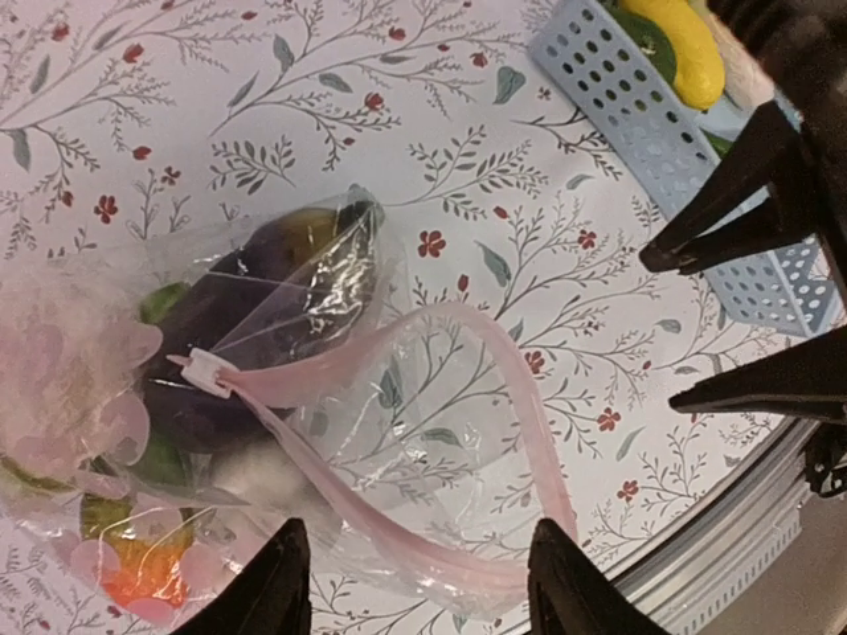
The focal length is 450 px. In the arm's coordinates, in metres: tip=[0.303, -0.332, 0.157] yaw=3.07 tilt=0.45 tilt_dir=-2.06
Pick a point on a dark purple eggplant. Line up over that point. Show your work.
Dark purple eggplant: pixel (226, 332)
Where the gripper would land: (366, 397)
Gap right in the picture ≈ -0.052 m
Gap up in the picture ≈ 0.044 m
Picture right, in the arm's axes = (cos(yaw), sin(yaw)) = (cos(3.07), sin(3.07)) = (-0.997, 0.072)
Picture up, in the arm's axes = (-sin(yaw), cos(yaw)) = (-0.072, -0.997)
Move = gap right × picture right + gap up × picture up = -0.052 × (-0.997, 0.072) + 0.044 × (-0.072, -0.997) = (0.049, -0.048) m
Goal = tip + move = (0.303, -0.332) + (0.049, -0.048) = (0.352, -0.380) m
Length of the move = √(0.049² + (-0.048)²) = 0.069 m
Lined up to begin with (within 0.02 m)? 0.069 ≥ 0.02, so no
